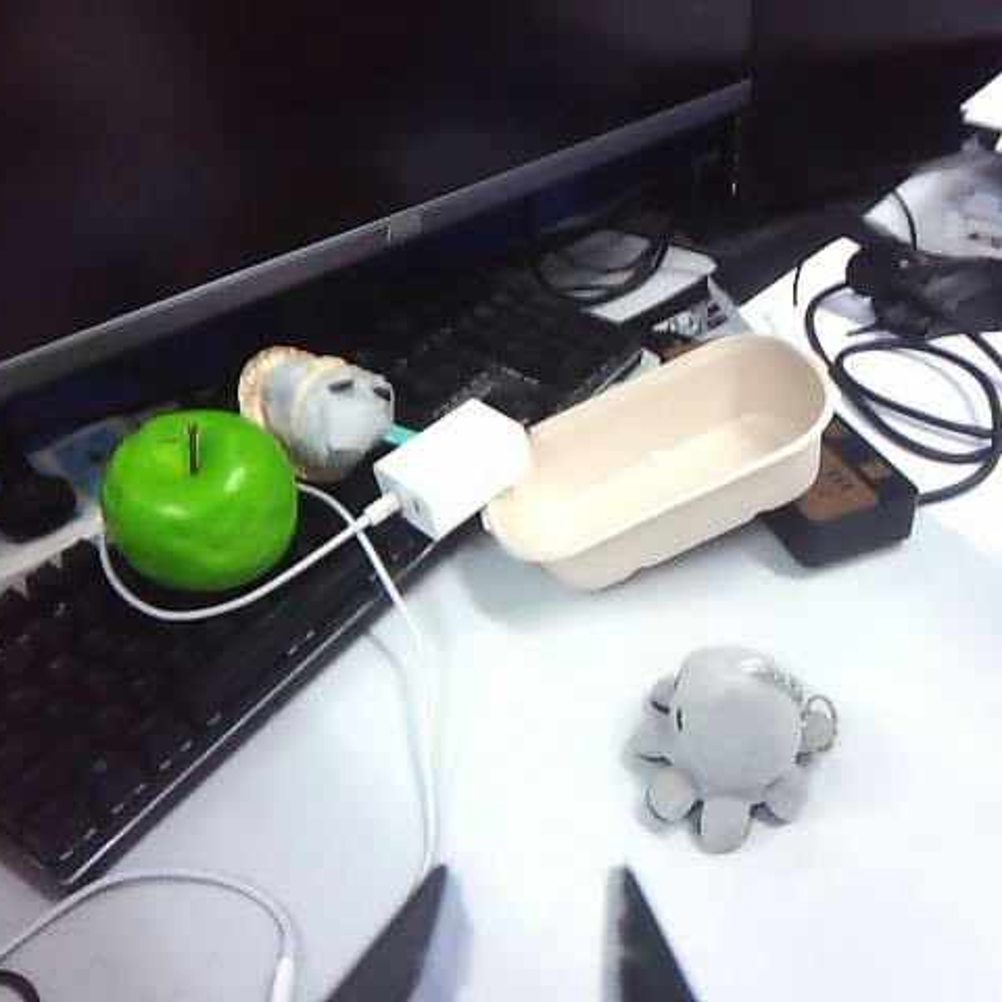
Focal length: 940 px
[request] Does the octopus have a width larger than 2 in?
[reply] yes
